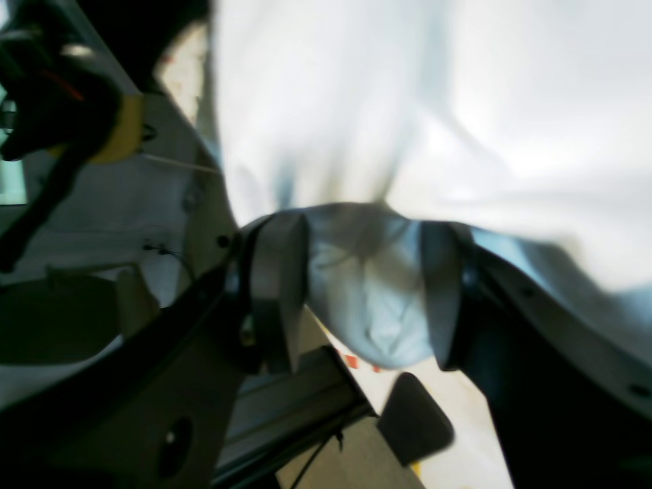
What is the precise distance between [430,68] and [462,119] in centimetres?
1.7

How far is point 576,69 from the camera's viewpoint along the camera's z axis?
3.35 inches

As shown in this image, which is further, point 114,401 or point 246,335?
point 246,335

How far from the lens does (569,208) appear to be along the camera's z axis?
8.7 cm

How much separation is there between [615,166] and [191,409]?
0.104 m

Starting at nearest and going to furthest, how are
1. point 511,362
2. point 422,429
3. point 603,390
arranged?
point 603,390 < point 511,362 < point 422,429

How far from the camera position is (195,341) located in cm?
7.2

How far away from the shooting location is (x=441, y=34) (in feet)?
0.349

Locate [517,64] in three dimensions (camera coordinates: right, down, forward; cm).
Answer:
(5.1, -4.8, 9.5)

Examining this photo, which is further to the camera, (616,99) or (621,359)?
(616,99)

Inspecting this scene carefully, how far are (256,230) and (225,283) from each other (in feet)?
0.051

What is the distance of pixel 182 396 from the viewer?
68 millimetres

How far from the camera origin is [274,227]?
9.4cm

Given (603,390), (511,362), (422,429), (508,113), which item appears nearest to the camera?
(603,390)

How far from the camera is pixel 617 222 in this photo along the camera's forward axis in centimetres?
8.1

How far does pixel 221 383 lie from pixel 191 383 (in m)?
0.011

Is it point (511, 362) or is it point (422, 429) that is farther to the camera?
point (422, 429)

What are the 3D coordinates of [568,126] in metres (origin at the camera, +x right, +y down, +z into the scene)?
(0.060, -0.029, 0.088)

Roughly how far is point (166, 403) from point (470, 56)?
0.368 ft

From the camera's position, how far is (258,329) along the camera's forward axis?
0.284 ft

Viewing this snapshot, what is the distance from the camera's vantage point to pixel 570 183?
88 millimetres

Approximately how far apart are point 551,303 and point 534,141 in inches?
1.85

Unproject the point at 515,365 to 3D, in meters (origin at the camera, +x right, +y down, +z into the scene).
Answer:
(0.037, 0.023, 0.069)
